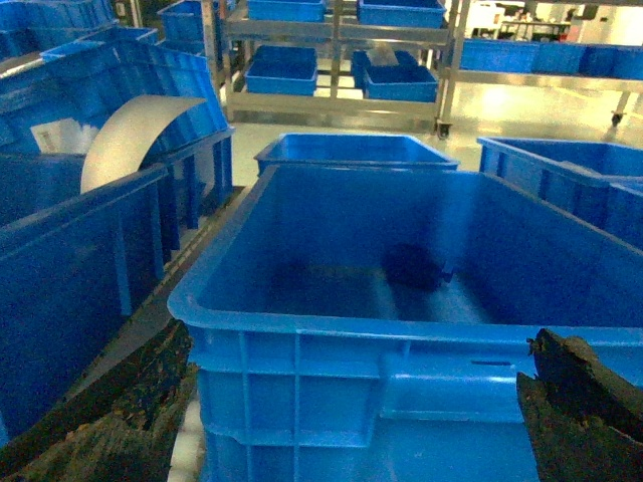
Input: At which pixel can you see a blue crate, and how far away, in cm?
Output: (302,321), 19.0cm
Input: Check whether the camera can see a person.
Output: no
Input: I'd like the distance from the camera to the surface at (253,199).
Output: 40.3cm
